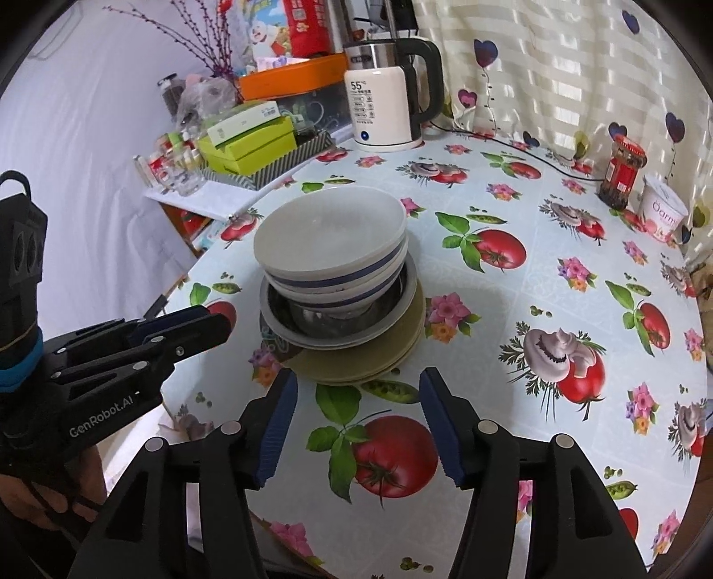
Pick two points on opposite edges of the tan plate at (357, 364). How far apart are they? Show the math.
Real size ≈ 10.4 cm
Edge pixels: (312, 379), (425, 313)
Size in pixels = sqrt((425 - 312)^2 + (379 - 313)^2) = 131 px
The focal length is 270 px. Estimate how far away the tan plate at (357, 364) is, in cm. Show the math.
Distance from the camera = focal length * real size / size in pixels = 270 * 10.4 / 131 = 21.4 cm
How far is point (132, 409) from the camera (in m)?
0.074
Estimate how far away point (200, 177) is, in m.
0.578
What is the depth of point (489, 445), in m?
0.065
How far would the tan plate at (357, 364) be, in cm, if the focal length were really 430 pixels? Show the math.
Distance from the camera = focal length * real size / size in pixels = 430 * 10.4 / 131 = 34.1 cm
